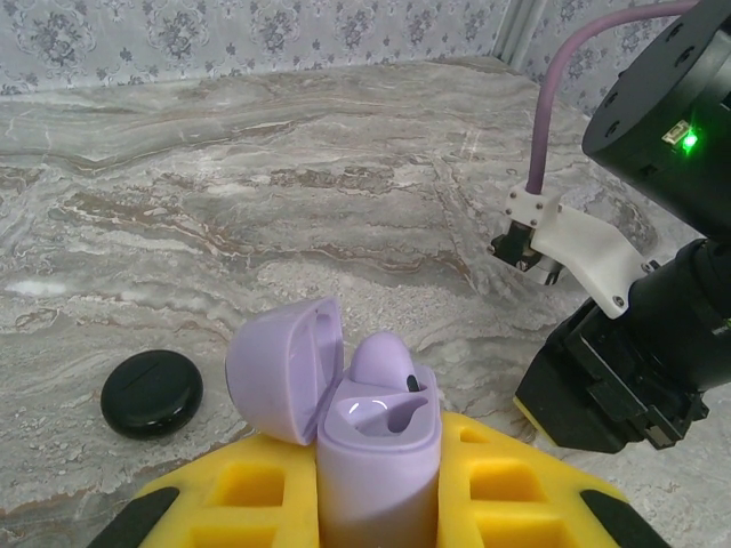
From this vantage point, how far off is the open lilac case? 59 mm
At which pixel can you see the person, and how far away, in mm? no person in view
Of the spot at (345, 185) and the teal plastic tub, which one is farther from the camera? no teal plastic tub visible
Does the gap between the lens and the black puck exceed 440 mm? (yes/no) no
